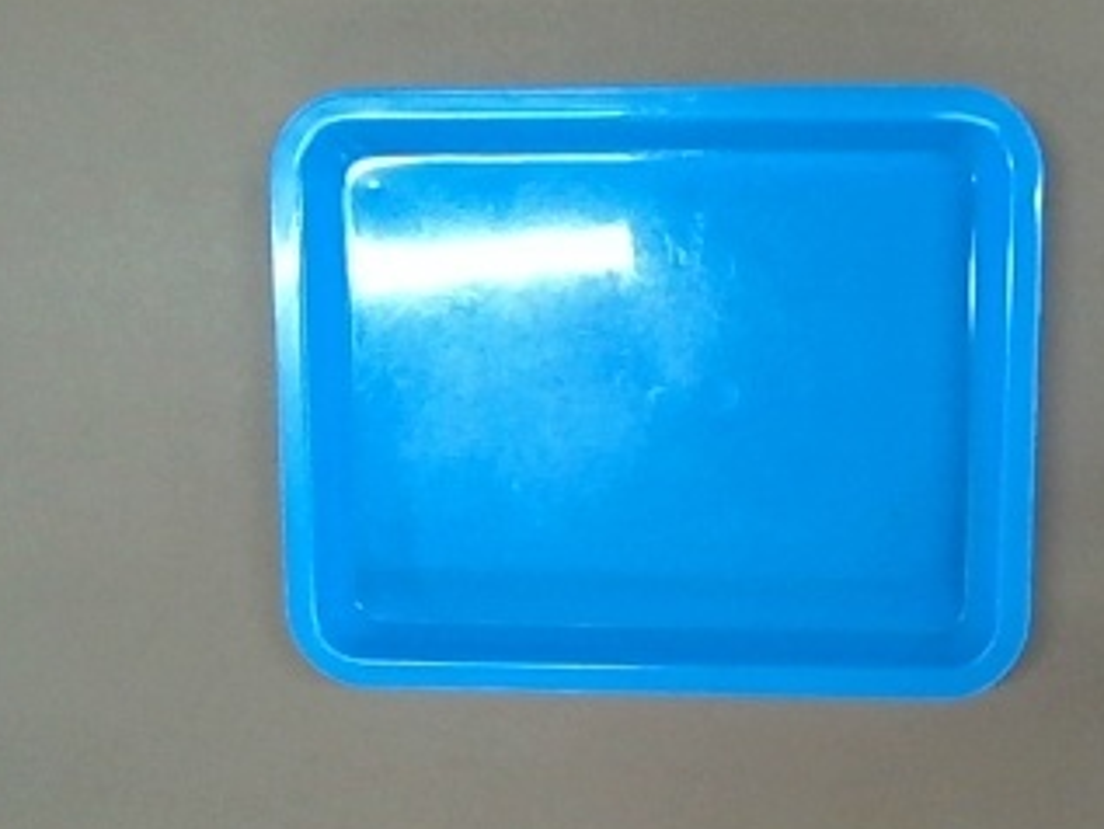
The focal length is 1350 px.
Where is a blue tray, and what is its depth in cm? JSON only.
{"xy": [656, 367], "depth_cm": 61.6}
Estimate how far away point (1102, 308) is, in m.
0.60
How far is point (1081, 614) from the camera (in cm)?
62.3
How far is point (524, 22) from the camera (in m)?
0.60
